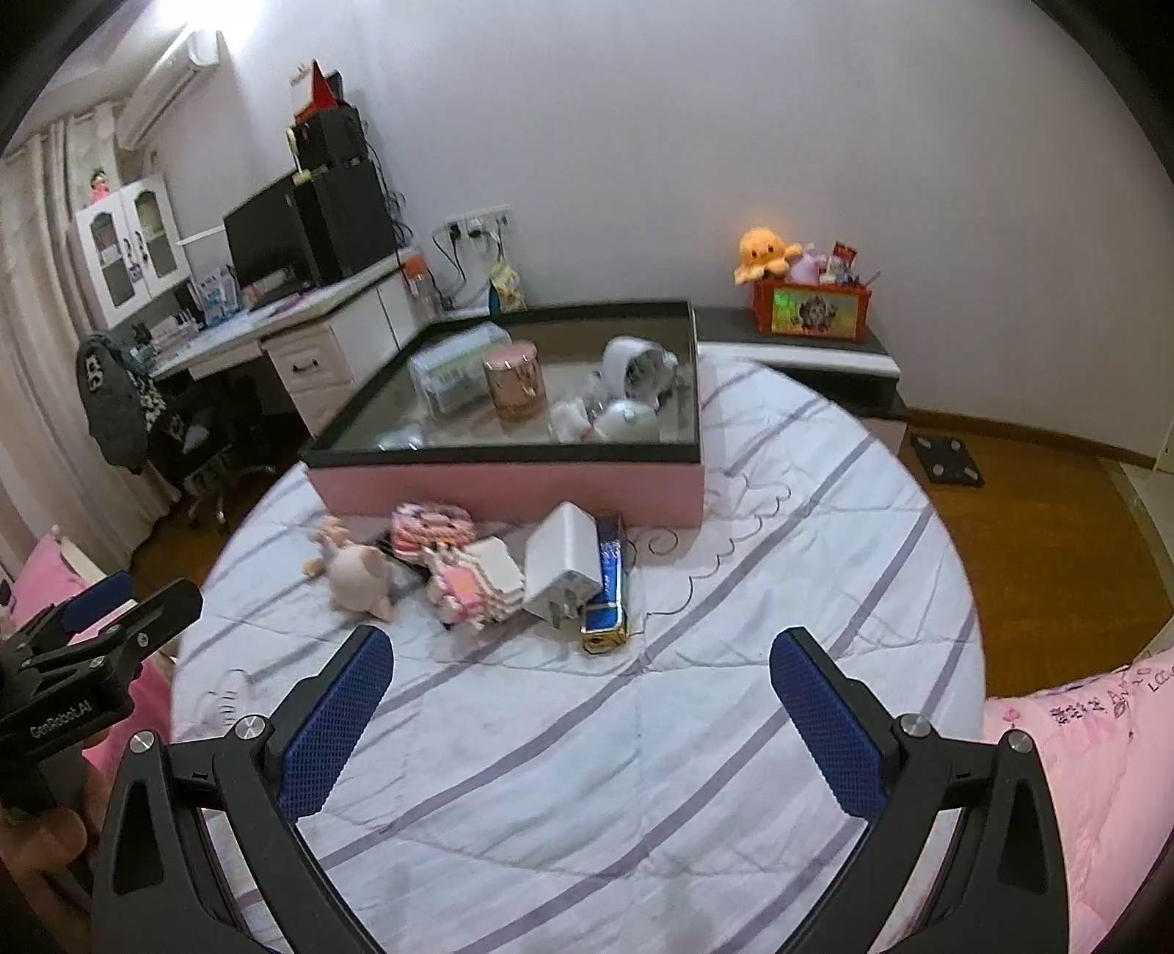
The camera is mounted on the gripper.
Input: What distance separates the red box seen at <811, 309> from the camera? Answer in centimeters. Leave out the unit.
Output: 102.6
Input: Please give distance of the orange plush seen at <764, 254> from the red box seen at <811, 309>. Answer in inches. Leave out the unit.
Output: 7.7
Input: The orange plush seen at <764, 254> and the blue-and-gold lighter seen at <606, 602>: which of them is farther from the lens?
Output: orange plush
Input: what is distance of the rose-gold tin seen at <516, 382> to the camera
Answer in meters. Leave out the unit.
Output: 0.346
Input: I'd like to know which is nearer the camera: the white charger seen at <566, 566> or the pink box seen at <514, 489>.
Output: white charger
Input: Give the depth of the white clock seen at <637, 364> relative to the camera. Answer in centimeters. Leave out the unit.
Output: 33.1
